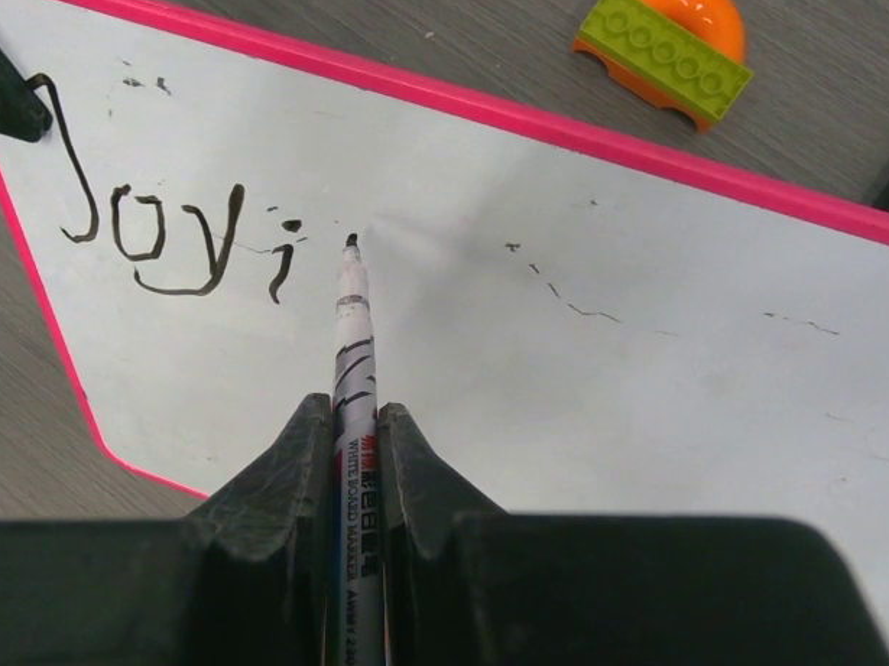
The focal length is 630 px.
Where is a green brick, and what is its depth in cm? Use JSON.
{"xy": [626, 31], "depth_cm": 36.1}
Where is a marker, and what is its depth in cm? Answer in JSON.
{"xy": [353, 597], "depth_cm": 10.0}
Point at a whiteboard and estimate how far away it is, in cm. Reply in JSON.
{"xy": [664, 351], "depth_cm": 19.2}
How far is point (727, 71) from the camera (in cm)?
35.4
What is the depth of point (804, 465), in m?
0.211
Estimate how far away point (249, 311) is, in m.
0.237
